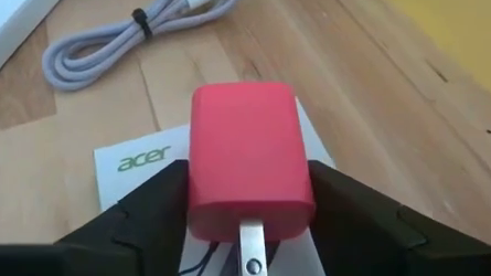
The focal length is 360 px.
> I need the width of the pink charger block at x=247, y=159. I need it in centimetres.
3.1 centimetres
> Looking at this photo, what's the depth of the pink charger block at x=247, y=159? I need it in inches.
3.7 inches
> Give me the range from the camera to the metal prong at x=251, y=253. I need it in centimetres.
9.0 centimetres
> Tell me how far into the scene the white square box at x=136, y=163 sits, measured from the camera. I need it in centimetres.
13.2 centimetres
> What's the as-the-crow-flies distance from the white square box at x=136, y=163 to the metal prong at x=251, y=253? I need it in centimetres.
5.9 centimetres
